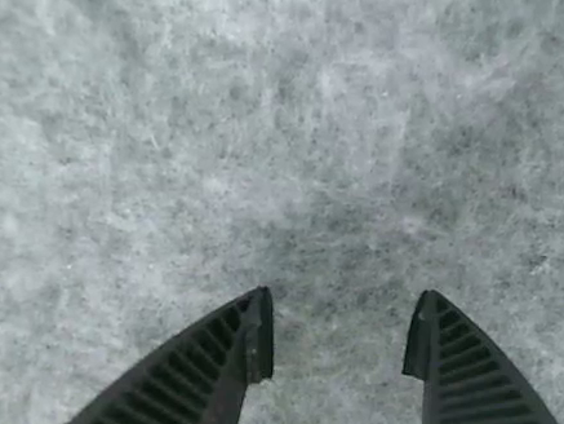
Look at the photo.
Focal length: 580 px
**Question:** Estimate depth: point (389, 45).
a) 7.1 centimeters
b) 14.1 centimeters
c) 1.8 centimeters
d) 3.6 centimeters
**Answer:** b) 14.1 centimeters

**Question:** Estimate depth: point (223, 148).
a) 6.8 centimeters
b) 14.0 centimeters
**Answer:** b) 14.0 centimeters

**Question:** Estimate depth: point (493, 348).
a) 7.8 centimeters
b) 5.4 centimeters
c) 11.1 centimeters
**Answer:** c) 11.1 centimeters

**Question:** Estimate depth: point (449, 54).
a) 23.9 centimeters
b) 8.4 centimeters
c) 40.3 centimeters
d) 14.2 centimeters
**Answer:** d) 14.2 centimeters

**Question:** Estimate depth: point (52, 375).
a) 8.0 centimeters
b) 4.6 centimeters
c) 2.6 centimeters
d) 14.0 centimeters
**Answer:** d) 14.0 centimeters

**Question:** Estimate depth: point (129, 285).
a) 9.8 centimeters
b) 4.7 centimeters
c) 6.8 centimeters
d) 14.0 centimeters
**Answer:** d) 14.0 centimeters

